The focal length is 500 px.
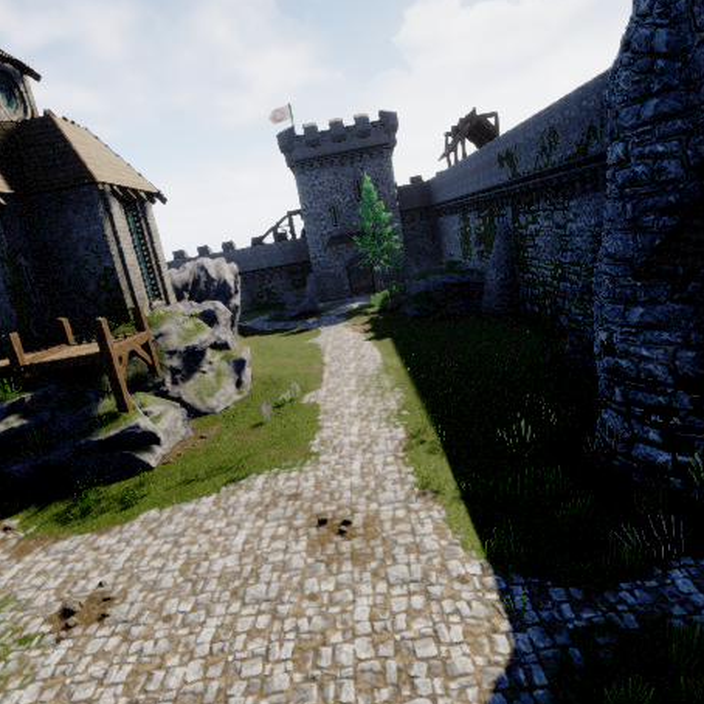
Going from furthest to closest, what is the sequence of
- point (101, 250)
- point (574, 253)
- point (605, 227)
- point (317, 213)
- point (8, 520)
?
1. point (317, 213)
2. point (574, 253)
3. point (101, 250)
4. point (8, 520)
5. point (605, 227)

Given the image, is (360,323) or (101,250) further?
(360,323)

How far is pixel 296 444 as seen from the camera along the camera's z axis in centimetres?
1608

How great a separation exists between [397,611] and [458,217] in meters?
40.1

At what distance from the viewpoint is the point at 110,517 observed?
43.9 ft

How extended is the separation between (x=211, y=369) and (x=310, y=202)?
33837 millimetres

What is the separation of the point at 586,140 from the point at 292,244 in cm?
3975

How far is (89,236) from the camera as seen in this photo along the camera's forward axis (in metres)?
20.6

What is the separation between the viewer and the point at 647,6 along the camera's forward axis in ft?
33.4

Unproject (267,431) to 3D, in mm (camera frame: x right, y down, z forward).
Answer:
(-3037, 2870, 17652)

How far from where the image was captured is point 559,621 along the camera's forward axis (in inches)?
316

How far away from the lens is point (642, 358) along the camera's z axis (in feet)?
36.1

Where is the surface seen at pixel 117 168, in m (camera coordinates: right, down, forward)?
(-10.92, -8.51, 23.14)

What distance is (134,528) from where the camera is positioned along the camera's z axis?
41.3 ft

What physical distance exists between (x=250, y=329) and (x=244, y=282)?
1864 centimetres

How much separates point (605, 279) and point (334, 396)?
11483 millimetres

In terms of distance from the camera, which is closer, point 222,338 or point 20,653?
point 20,653

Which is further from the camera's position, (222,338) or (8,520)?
(222,338)

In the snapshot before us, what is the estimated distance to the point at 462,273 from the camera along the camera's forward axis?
3462 centimetres

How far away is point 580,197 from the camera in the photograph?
21119 mm

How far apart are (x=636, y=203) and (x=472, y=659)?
9.54 metres

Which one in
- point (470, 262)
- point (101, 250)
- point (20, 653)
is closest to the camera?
point (20, 653)

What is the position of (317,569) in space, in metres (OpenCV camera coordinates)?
(-0.71, 4.37, 9.82)
